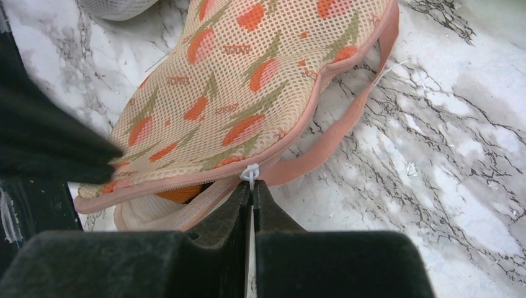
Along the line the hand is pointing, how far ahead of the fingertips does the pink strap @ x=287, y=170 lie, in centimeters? 4.0 cm
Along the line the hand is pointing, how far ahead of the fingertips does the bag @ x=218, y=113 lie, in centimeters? 5.4 cm
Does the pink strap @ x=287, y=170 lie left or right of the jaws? right
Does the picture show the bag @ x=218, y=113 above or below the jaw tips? above
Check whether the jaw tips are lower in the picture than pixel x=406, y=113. yes
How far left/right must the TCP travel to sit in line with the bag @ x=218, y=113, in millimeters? left 24 mm
